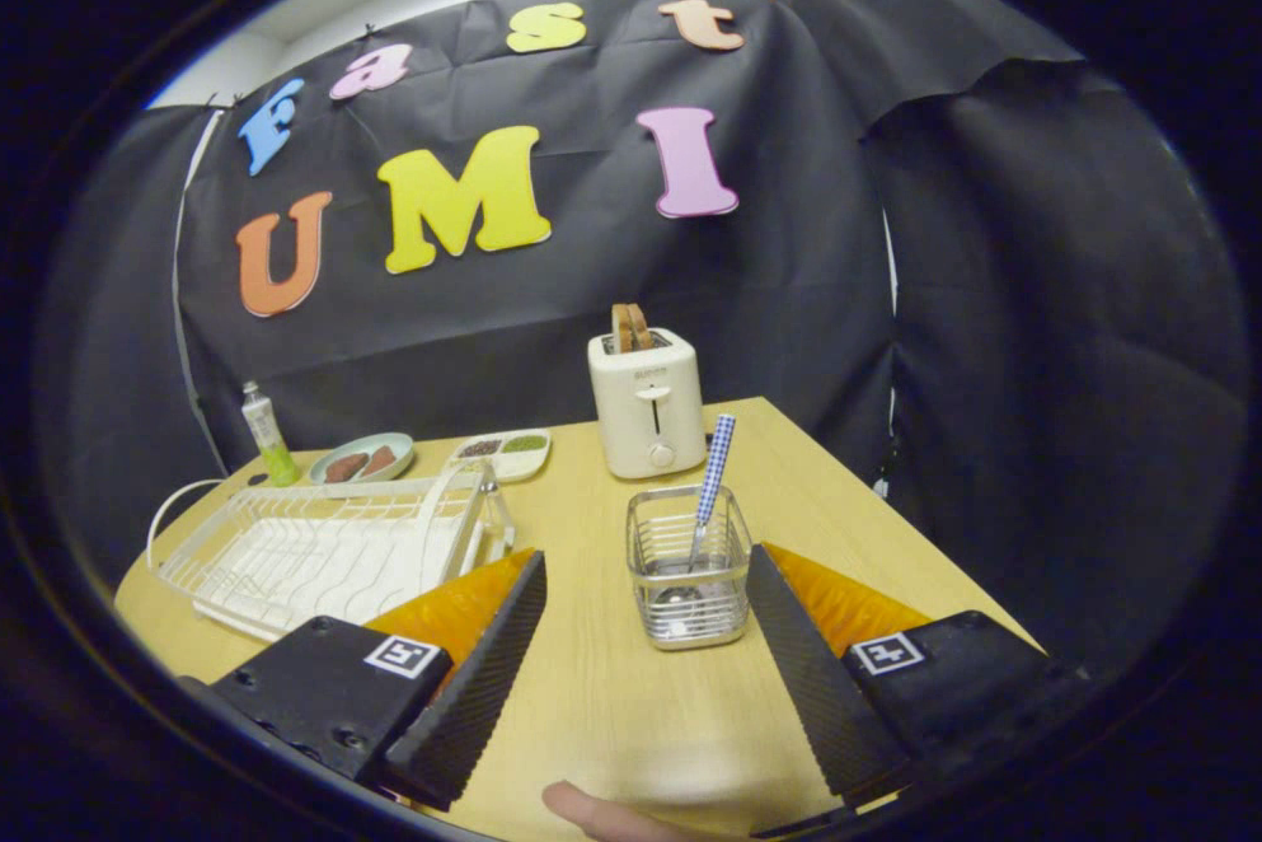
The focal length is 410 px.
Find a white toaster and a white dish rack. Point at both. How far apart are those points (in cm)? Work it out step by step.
White toaster: pixel (646, 382), depth: about 43.3 cm
White dish rack: pixel (341, 547), depth: about 32.2 cm
Gap in the image plane: about 39.7 cm
Depth gap = 43.3 - 32.2 = 11.1 cm
Total distance = sqrt(gap in the image plane^2 + depth gap^2) = sqrt(39.7^2 + 11.1^2) = 41.2 cm
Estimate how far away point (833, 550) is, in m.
0.306
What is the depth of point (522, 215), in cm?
67.8
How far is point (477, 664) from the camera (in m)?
0.069
